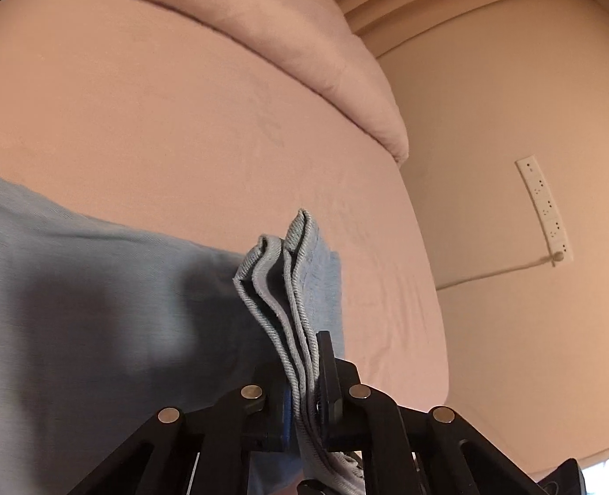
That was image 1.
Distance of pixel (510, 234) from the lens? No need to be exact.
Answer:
0.70 meters.
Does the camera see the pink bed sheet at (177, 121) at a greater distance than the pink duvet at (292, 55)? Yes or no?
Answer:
No.
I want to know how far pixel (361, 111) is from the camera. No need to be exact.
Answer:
0.50 meters.
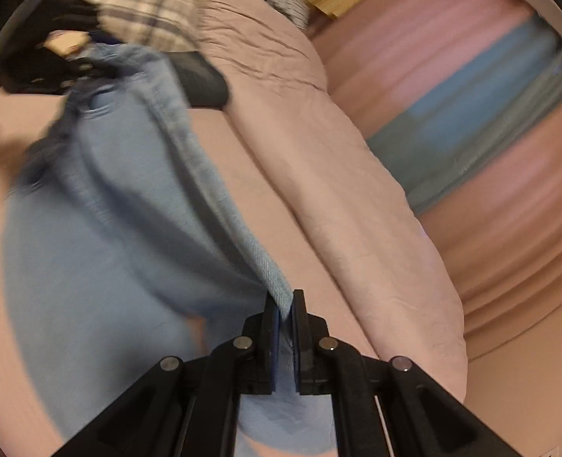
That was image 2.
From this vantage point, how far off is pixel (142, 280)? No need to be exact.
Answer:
0.13 meters.
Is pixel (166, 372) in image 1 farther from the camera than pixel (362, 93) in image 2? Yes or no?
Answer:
No.
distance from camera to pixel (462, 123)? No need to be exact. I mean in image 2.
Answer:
0.69 meters.
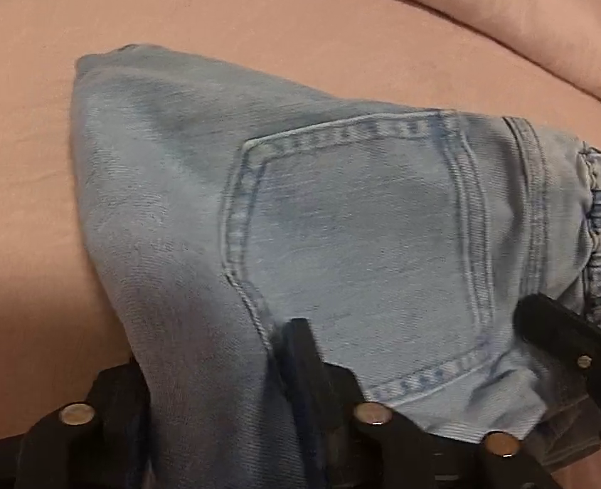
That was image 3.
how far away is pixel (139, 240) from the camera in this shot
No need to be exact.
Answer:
0.11 meters.
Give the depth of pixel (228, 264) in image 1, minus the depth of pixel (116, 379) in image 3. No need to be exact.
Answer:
0.11 meters.
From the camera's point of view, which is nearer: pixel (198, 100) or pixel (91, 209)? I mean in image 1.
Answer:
Pixel (91, 209).
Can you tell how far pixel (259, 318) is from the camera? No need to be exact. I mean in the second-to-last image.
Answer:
0.09 meters.
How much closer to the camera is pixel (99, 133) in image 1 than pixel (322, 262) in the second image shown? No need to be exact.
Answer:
0.15 meters.
